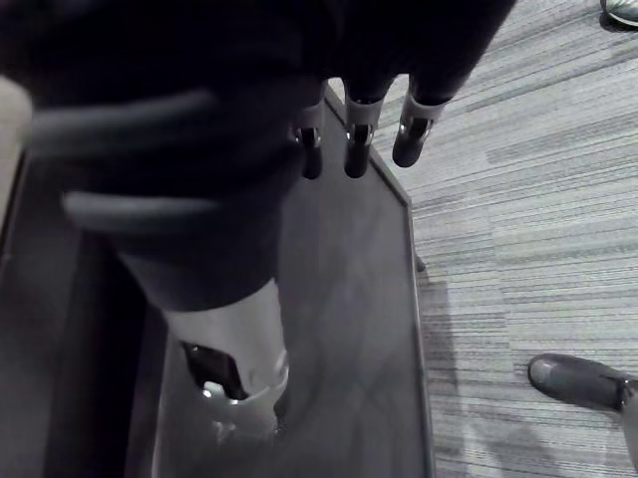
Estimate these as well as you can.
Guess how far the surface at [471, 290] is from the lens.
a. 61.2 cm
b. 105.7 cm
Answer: a
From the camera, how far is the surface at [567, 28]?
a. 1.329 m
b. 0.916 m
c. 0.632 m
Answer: c
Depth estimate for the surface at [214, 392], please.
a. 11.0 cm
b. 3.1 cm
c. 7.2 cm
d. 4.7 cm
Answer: c
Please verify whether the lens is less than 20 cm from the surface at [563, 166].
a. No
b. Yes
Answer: a
